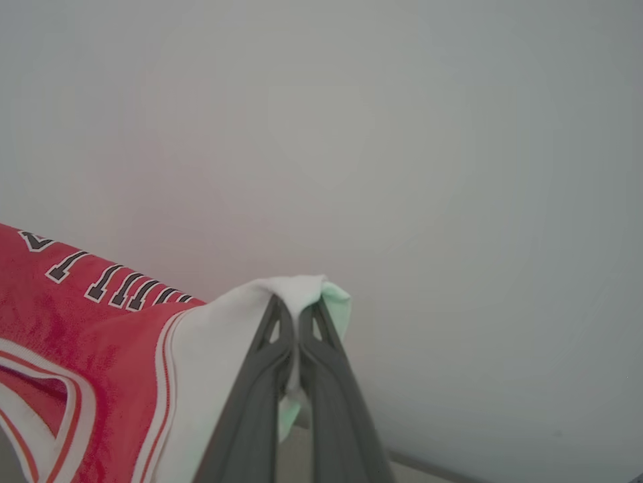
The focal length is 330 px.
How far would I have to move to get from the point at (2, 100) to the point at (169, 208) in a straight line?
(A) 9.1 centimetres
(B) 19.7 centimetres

B

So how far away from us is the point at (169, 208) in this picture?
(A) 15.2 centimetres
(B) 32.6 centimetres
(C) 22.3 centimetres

B

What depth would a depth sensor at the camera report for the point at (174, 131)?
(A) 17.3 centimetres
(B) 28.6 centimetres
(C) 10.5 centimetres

B

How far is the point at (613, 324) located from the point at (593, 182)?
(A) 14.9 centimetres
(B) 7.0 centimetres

A

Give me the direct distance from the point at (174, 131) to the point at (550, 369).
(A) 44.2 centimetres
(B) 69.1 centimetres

A

